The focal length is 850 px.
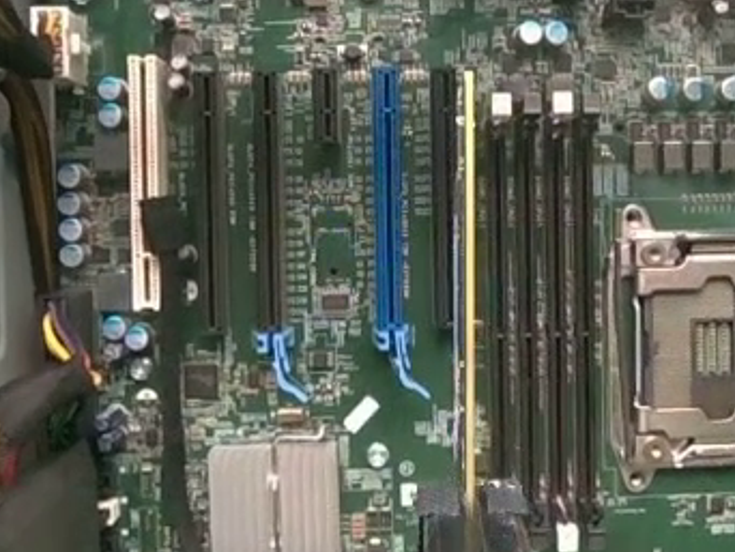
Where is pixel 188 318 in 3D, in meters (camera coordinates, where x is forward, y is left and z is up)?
(0.302, 0.063, -0.015)

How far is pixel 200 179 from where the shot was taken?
0.955ft

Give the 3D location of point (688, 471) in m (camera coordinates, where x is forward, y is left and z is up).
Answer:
(0.305, -0.116, -0.071)

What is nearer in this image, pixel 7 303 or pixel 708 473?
pixel 7 303

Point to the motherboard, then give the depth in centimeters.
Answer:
(344, 256), 30.0 centimeters

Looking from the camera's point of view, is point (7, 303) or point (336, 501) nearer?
point (7, 303)

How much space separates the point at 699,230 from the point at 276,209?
150 mm

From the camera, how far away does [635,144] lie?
0.292 metres

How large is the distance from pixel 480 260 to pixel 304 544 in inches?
4.55

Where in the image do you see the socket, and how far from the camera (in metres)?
[708,338], 0.298 metres

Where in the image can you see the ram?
(471, 252)

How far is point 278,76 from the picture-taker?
288 millimetres

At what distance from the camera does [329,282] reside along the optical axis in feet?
0.987

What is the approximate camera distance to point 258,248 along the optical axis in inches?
11.53

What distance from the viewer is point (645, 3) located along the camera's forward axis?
280mm

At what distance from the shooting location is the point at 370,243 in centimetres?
30.0

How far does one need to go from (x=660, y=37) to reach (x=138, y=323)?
0.210 m

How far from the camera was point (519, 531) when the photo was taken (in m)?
0.138
